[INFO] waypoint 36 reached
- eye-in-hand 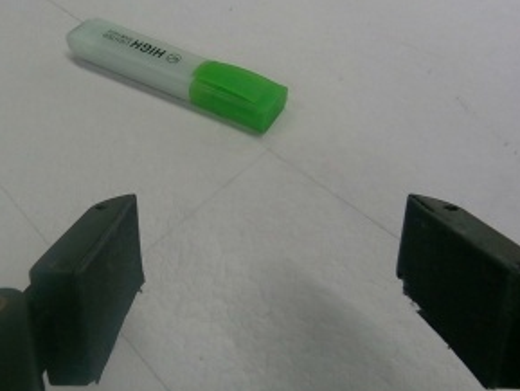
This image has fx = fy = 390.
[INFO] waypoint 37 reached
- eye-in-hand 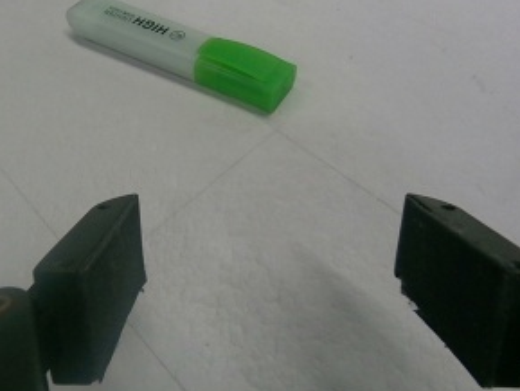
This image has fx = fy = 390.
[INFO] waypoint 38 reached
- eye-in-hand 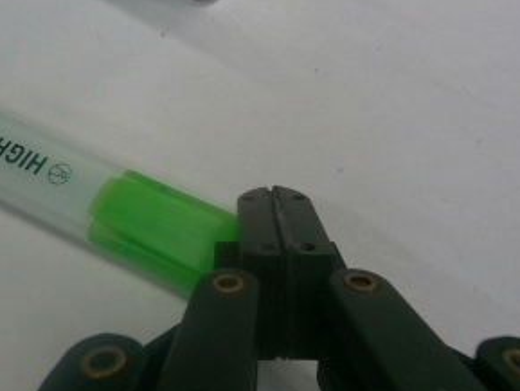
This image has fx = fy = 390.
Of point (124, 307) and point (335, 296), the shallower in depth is point (335, 296).
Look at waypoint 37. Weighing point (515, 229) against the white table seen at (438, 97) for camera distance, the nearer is point (515, 229).
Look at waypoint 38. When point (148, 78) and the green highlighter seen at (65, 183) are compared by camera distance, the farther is point (148, 78).
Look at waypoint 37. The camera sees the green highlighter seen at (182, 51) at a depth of 6.9in.
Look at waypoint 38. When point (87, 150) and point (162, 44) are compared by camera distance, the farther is point (162, 44).
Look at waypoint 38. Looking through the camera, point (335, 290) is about 2.7in away.
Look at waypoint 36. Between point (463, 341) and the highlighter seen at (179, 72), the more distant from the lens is the highlighter seen at (179, 72).
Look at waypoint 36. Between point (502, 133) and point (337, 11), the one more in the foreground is point (502, 133).
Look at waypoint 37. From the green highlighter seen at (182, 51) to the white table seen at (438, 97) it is 4.6in.
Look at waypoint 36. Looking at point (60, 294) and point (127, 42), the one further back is point (127, 42).
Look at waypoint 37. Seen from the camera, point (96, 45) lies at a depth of 7.7in.
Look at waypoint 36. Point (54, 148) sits 6.7in from the camera.
